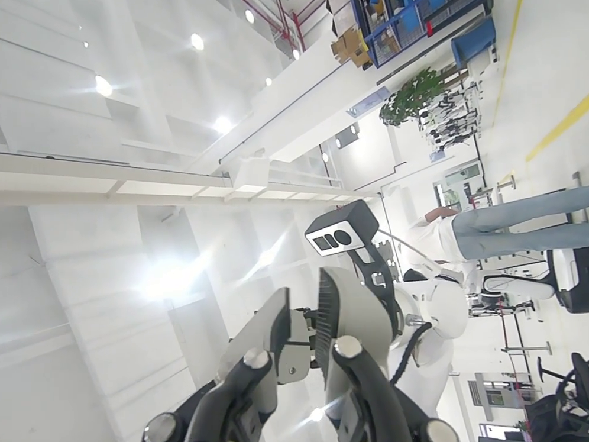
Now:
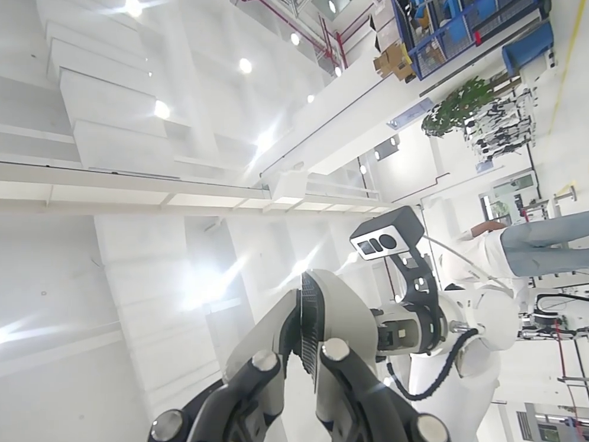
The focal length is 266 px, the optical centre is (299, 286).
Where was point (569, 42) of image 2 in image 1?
[508, 39]
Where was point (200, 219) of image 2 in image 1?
[155, 209]
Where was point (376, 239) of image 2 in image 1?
[331, 235]
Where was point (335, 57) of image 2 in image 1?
[293, 38]
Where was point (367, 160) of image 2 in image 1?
[329, 148]
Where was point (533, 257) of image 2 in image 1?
[480, 241]
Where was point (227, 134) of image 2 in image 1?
[181, 116]
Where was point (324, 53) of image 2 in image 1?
[282, 34]
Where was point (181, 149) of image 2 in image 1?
[128, 132]
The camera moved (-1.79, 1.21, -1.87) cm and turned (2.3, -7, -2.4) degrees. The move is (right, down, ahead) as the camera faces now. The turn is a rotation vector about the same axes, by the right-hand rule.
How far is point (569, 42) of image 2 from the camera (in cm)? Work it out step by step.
Match in image 1: (508, 39)
Lens distortion: small
Corrected for the turn = (508, 39) rotated by (-2.3, 7, 2.4) degrees = (568, 42)
Parallax in x = 568 - 569 = -1 px, too small to triangulate
Depth: about 294.1 cm
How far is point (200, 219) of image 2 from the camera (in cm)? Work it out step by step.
Match in image 1: (155, 209)
Lens distortion: small
Corrected for the turn = (155, 209) rotated by (-2.3, 7, 2.4) degrees = (199, 219)
Parallax in x = 199 - 200 = -1 px, too small to triangulate
Depth: about 551.1 cm
